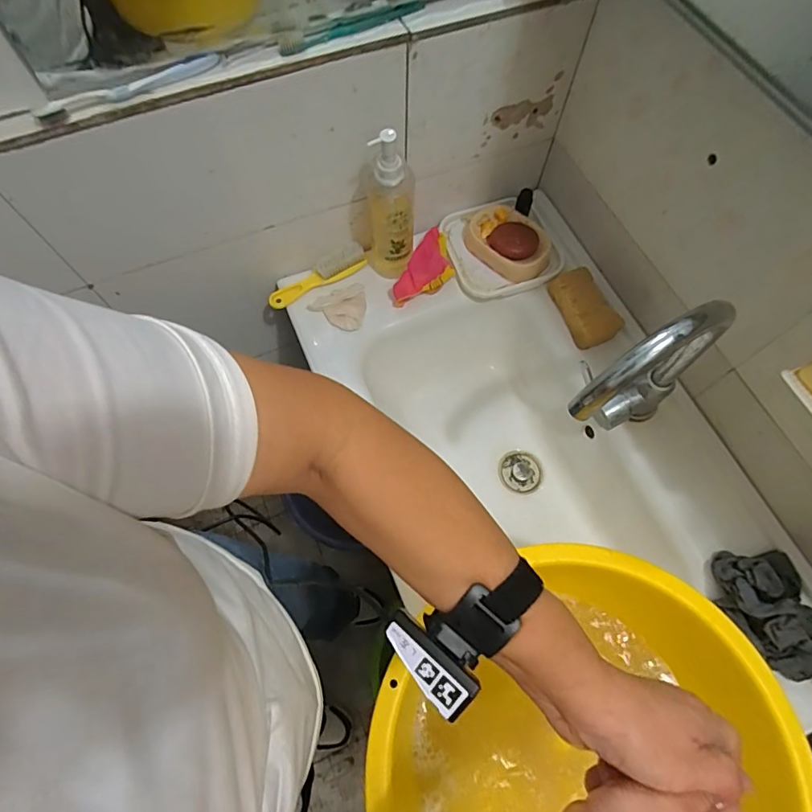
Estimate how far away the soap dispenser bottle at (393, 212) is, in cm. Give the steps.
Endpoints: (390, 127), (390, 279)
Physical span ≈ 20.8 cm
Apparent span = 279 − 127 = 152 px
Focal length ≈ 490 px
Depth = focal length × physical span ÷ apparent span = 490 × 20.8 ÷ 152 = 67.1 cm
